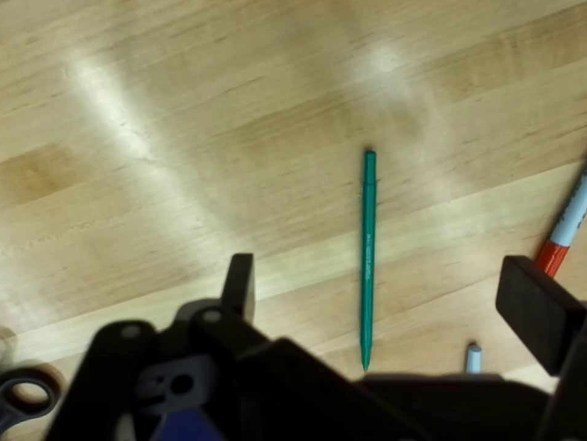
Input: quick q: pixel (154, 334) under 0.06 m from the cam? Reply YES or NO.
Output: NO
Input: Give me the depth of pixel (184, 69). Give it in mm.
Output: 233
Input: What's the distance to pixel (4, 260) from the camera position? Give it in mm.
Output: 281
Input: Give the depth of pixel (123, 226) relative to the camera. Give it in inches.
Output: 10.5
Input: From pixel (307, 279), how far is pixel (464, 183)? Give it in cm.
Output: 10.6
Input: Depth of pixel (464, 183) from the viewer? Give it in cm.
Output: 24.8
